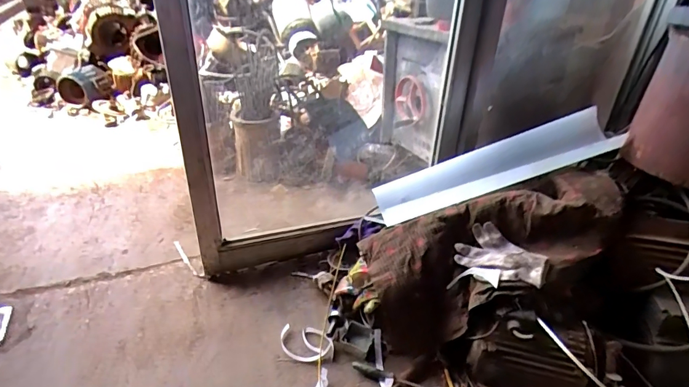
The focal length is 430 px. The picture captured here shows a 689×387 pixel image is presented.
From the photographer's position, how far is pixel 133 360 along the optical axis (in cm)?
100.9

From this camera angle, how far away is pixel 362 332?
42.50 inches

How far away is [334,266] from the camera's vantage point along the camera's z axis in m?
1.234

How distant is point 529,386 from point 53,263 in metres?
1.349

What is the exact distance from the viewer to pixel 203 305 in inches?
45.92

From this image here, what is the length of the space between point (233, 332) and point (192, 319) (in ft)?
0.402

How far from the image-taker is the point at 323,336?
3.530 feet

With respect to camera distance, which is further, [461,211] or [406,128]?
[406,128]

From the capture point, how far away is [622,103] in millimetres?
1479

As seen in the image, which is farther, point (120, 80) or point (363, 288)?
point (120, 80)

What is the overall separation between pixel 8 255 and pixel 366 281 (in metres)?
1.125

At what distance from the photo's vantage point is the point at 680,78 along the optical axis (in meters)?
0.943

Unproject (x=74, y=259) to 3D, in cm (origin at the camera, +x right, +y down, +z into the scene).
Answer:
(-82.7, 20.2, 131.7)

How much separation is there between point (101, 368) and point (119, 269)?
347 mm

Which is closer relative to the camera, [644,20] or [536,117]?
[644,20]

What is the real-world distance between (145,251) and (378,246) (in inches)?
32.24

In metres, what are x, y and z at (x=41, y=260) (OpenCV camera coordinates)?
(-0.910, 0.200, 1.293)

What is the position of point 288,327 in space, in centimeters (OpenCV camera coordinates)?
(-14.3, 34.3, 109.7)

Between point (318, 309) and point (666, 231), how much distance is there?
2.771 feet

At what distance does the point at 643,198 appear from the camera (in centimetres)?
101.1

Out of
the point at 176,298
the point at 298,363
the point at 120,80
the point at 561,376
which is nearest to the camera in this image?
the point at 561,376

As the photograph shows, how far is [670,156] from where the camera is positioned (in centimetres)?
95.9

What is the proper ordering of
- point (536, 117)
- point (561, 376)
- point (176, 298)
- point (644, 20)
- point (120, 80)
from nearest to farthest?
1. point (561, 376)
2. point (176, 298)
3. point (644, 20)
4. point (536, 117)
5. point (120, 80)
